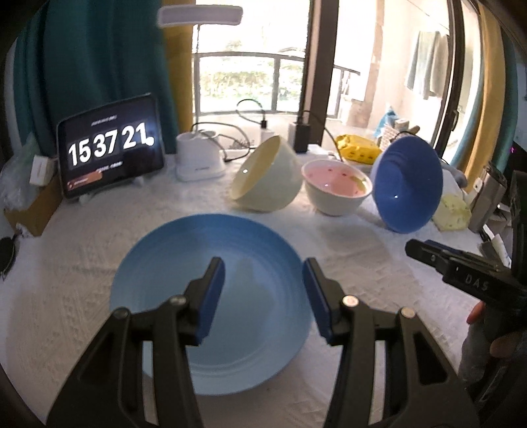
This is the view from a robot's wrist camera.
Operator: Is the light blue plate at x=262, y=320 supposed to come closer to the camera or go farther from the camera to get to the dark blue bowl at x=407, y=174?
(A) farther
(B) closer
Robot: A
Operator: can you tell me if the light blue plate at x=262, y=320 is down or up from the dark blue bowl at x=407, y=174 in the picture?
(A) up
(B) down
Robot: B
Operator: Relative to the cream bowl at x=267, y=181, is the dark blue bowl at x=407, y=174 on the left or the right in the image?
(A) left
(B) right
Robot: B
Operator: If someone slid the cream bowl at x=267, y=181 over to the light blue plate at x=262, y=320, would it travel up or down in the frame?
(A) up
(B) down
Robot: B
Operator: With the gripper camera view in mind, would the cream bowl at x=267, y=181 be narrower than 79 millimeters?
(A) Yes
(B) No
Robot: B
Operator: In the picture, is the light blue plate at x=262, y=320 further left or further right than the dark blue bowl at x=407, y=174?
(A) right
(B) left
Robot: B
